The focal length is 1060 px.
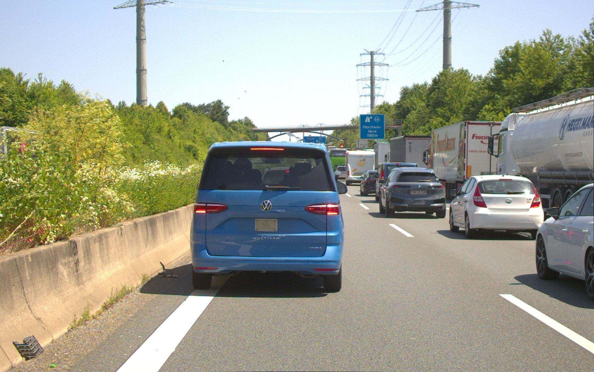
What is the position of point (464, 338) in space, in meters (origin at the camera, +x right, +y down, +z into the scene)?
(1.56, 1.43, 9.75)

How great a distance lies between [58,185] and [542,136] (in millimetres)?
25208

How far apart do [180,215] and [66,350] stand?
9.41 metres

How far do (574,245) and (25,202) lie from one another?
288 inches

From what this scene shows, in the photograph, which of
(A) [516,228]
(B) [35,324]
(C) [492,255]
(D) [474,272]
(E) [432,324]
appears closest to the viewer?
(B) [35,324]

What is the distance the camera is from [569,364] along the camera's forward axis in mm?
8439

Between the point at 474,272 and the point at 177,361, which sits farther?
the point at 474,272

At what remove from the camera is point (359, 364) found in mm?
8379

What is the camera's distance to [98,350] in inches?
349

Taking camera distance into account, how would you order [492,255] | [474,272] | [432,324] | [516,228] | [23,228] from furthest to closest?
[516,228] > [492,255] > [474,272] > [432,324] > [23,228]

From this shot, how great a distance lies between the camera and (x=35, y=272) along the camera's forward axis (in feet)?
29.6

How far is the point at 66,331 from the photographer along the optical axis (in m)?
9.36

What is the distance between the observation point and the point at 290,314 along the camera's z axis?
1128cm

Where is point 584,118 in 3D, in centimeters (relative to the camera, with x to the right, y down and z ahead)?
(779, -171, 2856)

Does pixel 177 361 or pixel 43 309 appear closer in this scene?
pixel 177 361

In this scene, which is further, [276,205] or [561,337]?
[276,205]

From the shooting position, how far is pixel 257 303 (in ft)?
40.5

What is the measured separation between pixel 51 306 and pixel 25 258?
0.56 meters

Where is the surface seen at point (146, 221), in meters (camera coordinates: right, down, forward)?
(-2.08, 0.55, 14.84)

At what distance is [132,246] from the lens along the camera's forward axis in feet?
44.3

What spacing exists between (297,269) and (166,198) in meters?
4.82

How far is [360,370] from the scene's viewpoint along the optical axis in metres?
8.20

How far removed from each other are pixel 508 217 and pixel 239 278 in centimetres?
1207
